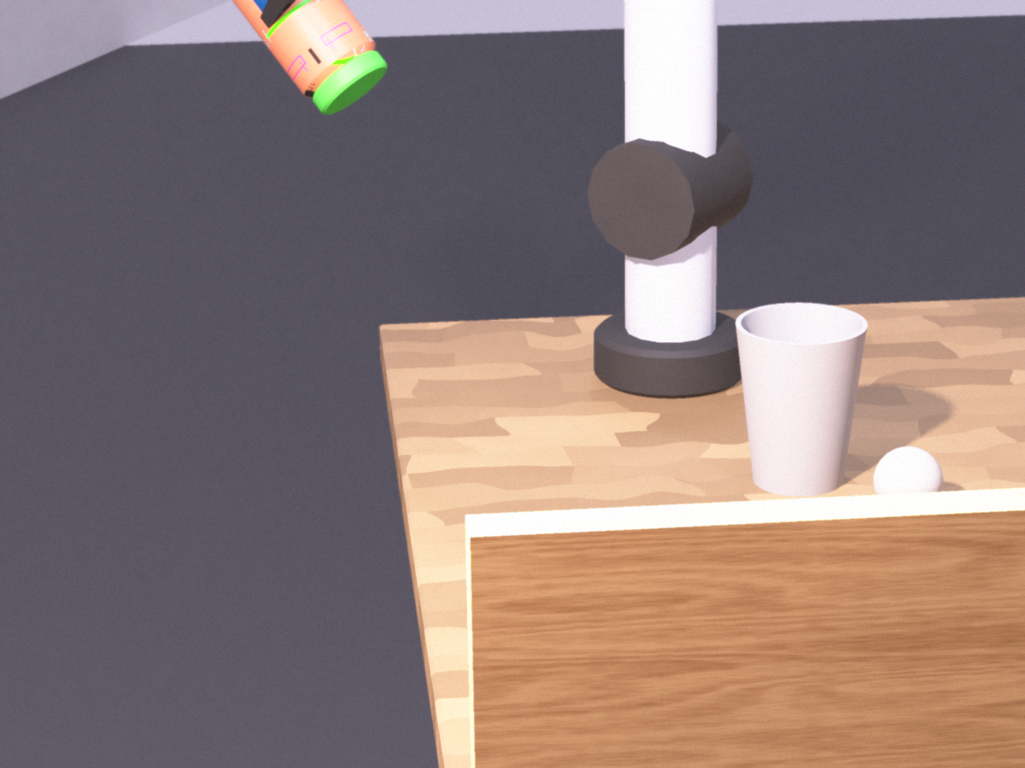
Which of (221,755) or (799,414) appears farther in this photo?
(221,755)

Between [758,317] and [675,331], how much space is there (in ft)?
0.53

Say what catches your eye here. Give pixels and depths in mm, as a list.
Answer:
- cup (799, 393): 1713 mm
- jar (320, 49): 2003 mm

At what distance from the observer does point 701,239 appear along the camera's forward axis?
1905 millimetres

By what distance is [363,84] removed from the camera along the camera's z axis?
2029mm

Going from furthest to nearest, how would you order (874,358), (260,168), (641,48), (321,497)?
(260,168) > (321,497) > (874,358) > (641,48)

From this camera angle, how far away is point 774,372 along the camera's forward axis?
171.2 cm

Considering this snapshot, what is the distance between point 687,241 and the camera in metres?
1.89

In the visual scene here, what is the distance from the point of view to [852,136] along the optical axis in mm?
5158

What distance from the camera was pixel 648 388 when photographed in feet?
6.28

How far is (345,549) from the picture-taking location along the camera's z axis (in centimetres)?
335.3

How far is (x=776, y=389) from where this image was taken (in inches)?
67.58

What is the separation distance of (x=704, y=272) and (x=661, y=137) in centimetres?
10.4

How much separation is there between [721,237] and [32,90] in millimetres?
1710

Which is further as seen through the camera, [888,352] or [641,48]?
[888,352]

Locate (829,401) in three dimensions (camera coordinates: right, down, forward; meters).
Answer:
(0.197, 0.011, 1.719)

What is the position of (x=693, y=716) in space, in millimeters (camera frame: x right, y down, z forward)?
(65, 120, 1002)

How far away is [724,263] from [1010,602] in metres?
3.44
